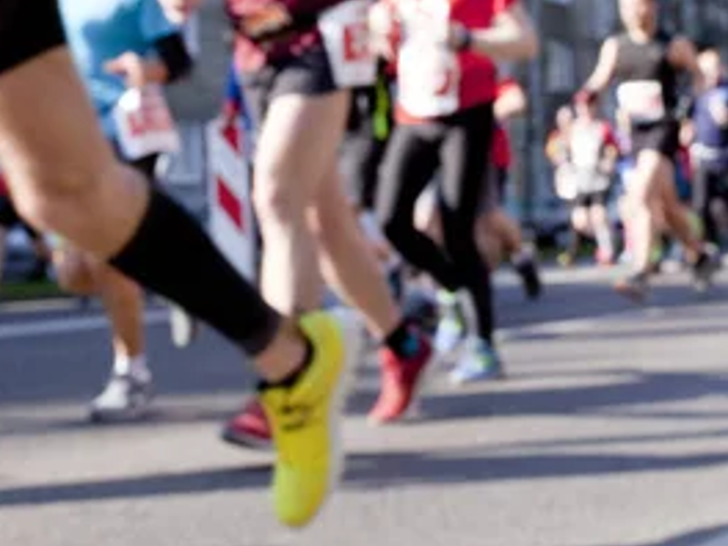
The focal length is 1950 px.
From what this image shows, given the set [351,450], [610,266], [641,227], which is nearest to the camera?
[351,450]

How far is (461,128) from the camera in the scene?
7359 mm

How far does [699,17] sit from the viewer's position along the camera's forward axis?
201 ft

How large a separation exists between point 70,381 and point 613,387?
94.8 inches

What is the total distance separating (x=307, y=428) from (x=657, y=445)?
2.34 metres

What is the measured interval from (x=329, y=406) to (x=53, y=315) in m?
11.3

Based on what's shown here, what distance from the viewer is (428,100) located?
7220mm

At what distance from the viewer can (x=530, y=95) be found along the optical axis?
53.0 meters

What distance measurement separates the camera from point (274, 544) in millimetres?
4195

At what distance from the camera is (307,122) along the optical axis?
5.17 metres

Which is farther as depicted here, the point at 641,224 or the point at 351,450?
the point at 641,224

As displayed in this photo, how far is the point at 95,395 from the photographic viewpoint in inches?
305

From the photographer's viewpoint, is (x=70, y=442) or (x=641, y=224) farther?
(x=641, y=224)

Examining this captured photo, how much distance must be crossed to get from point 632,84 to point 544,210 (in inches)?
1460

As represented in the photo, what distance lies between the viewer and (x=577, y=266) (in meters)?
24.7

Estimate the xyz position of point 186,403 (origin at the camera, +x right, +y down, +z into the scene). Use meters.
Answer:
(-0.65, 0.47, 7.15)

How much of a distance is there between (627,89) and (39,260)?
17.2m

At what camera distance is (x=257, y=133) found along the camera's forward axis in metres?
5.36

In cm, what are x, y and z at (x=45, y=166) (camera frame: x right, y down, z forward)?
(-50, -17, 310)

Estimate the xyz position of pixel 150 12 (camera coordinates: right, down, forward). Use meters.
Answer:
(-0.74, -0.90, 6.75)

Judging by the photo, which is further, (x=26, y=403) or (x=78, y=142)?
(x=26, y=403)

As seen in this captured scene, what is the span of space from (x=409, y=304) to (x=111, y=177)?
4714 millimetres

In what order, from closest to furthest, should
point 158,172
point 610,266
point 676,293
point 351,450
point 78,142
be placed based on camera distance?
point 78,142
point 351,450
point 158,172
point 676,293
point 610,266
